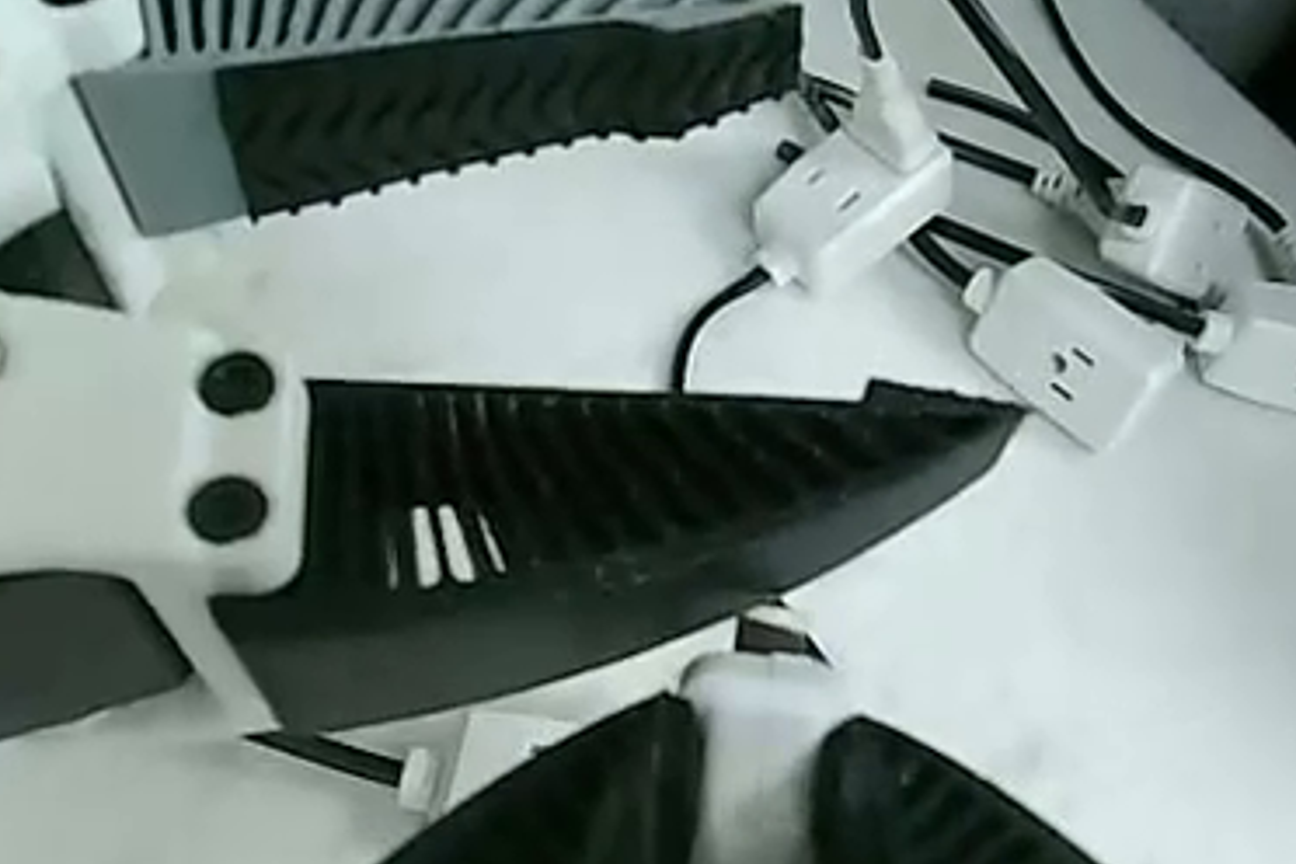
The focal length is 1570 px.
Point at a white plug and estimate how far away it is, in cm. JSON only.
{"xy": [872, 182], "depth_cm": 39.7}
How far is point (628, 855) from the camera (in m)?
0.118
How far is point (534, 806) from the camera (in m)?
0.118
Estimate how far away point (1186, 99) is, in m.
0.506
